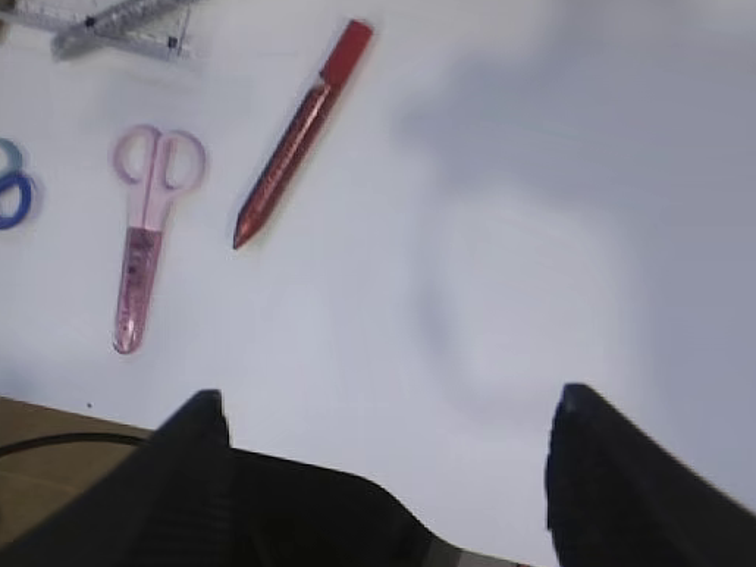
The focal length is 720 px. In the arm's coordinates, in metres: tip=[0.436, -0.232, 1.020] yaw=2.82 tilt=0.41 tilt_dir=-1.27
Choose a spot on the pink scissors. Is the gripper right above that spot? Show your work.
Pink scissors: pixel (146, 150)
Spot straight below the gripper: (494, 264)
Error right in the picture: about -0.187 m
Error up in the picture: about 0.057 m
Picture right, in the arm's axes = (cos(yaw), sin(yaw)) = (cos(2.82), sin(2.82)) = (-0.949, 0.316)
Picture up, in the arm's axes = (-sin(yaw), cos(yaw)) = (-0.316, -0.949)
Move = error right * picture right + error up * picture up = -0.187 * (-0.949, 0.316) + 0.057 * (-0.316, -0.949) = (0.159, -0.113) m
Target = tip + move = (0.436, -0.232) + (0.159, -0.113) = (0.595, -0.345) m
Length of the move = sqrt(0.159^2 + (-0.113)^2) = 0.195 m
Lined up (within 0.02 m)? 0.195 >= 0.02, so no
